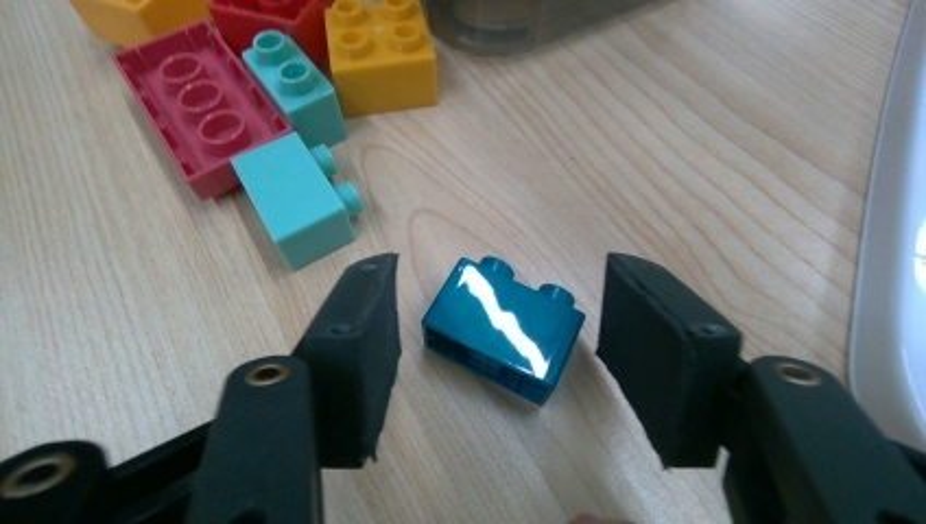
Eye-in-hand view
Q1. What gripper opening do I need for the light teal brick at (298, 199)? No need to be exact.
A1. Maybe 0.02 meters.

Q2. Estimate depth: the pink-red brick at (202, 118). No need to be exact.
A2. I'd say 0.14 meters.

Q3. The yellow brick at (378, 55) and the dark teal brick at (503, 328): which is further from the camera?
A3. The yellow brick is the more distant one.

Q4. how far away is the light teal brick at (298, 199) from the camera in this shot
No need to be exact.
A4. Its depth is about 0.12 meters.

